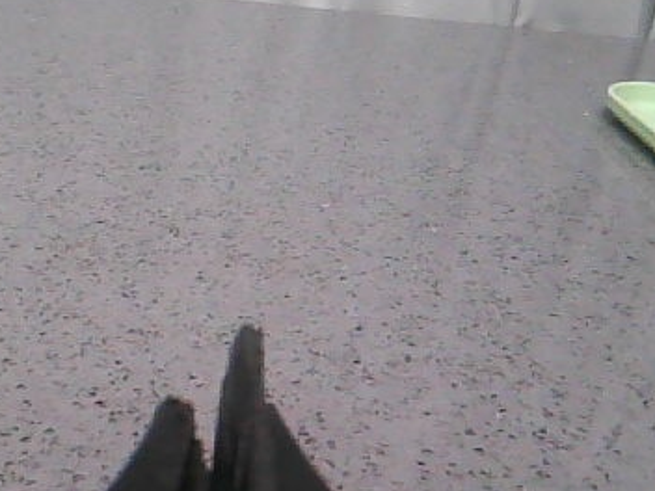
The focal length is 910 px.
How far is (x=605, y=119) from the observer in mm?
542

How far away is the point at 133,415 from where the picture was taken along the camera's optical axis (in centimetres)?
23.6

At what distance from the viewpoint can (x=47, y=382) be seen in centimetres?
24.3

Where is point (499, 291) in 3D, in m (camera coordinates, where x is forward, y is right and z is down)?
(0.331, 0.060, 0.016)

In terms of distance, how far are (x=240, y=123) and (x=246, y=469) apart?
1.215ft

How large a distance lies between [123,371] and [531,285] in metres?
0.156

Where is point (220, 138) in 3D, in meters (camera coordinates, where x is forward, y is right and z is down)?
(0.434, -0.051, -0.051)

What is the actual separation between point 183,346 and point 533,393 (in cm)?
10.3

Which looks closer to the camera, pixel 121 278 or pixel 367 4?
pixel 121 278

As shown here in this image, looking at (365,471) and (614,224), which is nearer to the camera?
(365,471)

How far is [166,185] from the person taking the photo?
375mm

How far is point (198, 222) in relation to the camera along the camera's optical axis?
0.346 meters

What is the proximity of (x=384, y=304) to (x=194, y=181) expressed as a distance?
0.115 m

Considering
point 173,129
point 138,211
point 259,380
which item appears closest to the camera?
point 259,380

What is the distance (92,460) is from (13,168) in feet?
0.617

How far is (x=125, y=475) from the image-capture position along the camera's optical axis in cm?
9.6

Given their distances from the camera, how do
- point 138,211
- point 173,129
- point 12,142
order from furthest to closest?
1. point 173,129
2. point 12,142
3. point 138,211

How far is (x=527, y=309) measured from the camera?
0.321m

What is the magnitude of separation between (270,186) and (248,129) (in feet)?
0.244

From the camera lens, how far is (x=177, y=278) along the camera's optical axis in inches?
12.01

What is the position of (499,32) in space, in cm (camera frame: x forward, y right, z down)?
(73.1, 13.2, -16.5)

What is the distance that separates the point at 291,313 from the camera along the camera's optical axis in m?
0.295

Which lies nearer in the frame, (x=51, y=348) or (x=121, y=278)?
(x=51, y=348)
